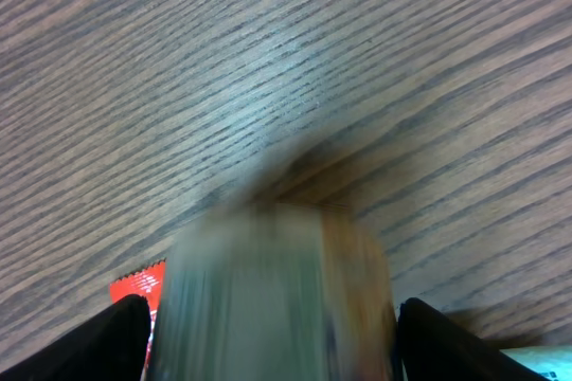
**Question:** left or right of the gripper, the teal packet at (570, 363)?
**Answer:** right

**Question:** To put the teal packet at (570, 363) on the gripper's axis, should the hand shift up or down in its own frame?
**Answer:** down

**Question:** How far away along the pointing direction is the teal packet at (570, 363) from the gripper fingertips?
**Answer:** ~1.6 cm

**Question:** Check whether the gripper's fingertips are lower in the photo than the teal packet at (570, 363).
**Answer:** no

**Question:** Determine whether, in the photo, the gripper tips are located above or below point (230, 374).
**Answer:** above

